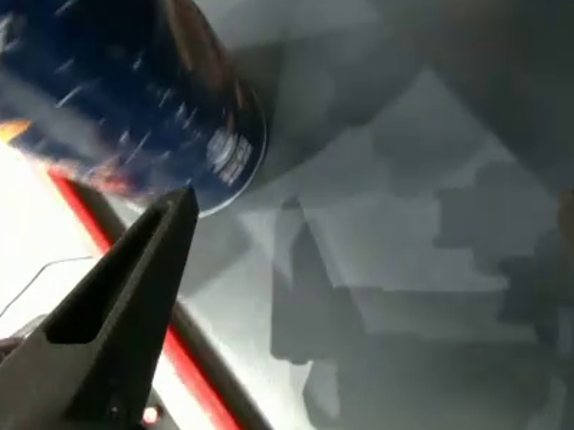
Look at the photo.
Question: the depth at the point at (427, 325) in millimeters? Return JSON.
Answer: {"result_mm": 186}

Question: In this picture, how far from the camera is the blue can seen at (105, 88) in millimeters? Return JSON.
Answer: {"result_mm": 109}

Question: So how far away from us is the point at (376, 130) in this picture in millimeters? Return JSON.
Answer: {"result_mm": 209}

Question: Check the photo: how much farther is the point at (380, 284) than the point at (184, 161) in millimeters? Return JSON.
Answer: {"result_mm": 36}

